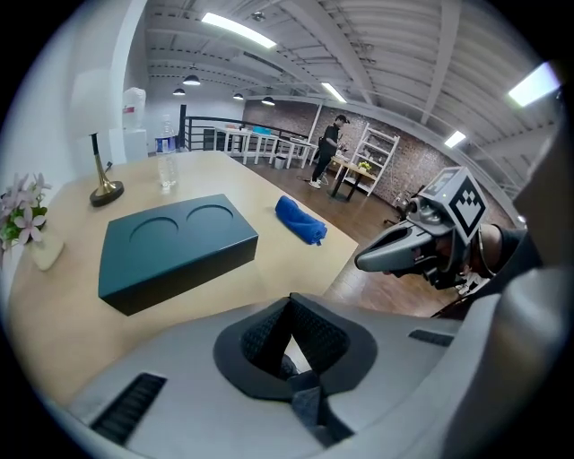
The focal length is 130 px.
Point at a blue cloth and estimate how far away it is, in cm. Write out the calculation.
Pixel: (311, 229)
Opposite edges: (276, 204), (322, 238)
Apparent span = √((322 - 276)² + (238 - 204)²) = 57 px
Real span ≈ 15.4 cm
Depth = focal length × real span / apparent span = 130 × 15.4 / 57 = 35.1 cm
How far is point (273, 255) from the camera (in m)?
0.279
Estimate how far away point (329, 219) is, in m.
2.077
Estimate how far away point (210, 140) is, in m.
2.895
